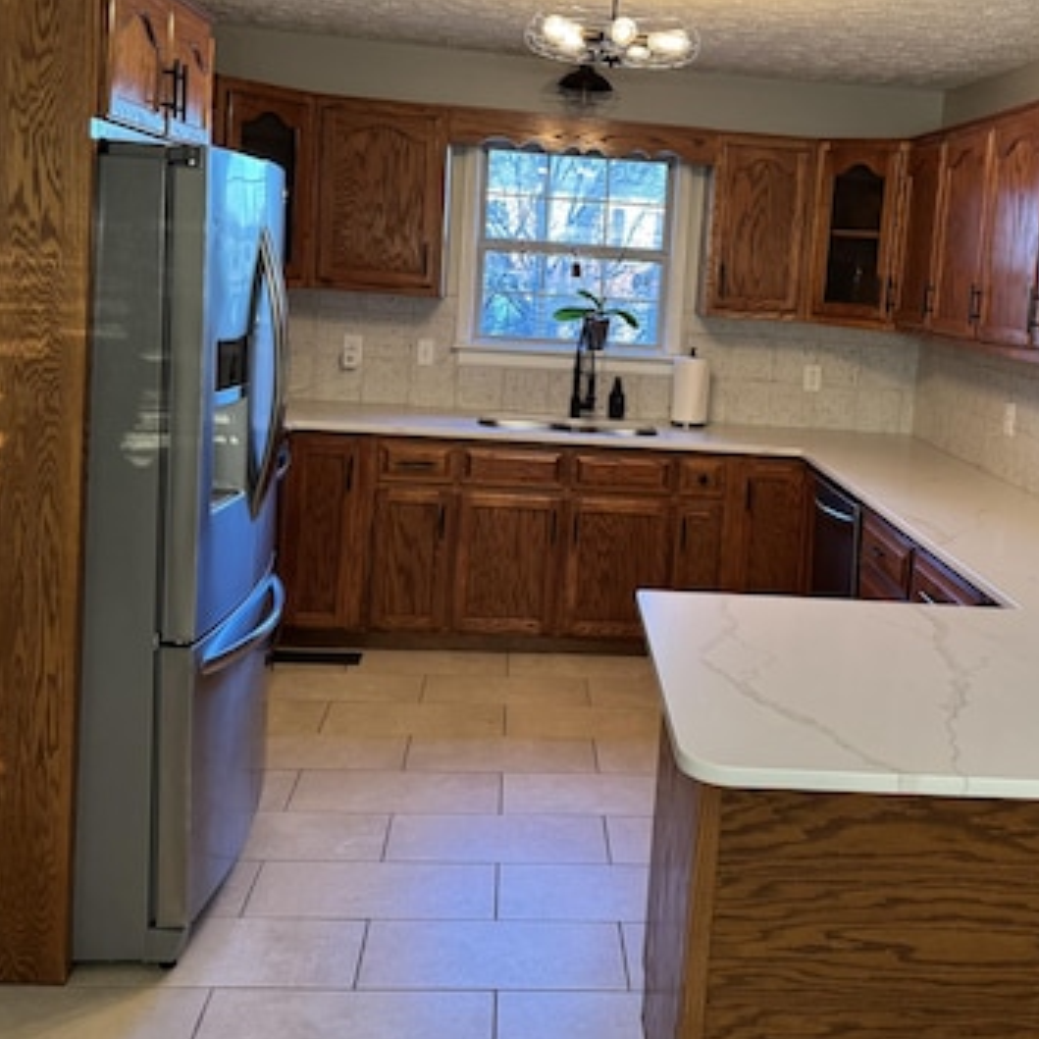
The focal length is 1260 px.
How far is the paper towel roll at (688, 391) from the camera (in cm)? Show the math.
Endpoints: (692, 354), (687, 428)
Physical size ≈ 30.2 cm
Size in pixels = sqrt((692 - 687)^2 + (428 - 354)^2) = 74 px
Depth = focal length * physical size / size in pixels = 1260 * 30.2 / 74 = 514.2 cm
